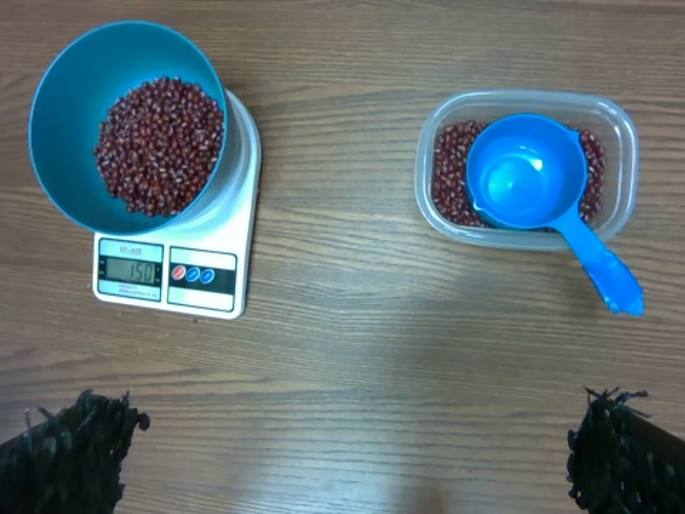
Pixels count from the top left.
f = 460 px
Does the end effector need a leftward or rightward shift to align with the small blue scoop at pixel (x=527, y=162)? My answer: right.
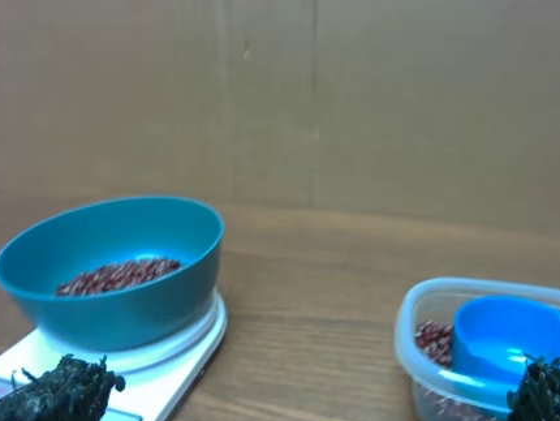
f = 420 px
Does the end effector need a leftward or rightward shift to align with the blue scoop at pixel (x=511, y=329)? My answer: right.
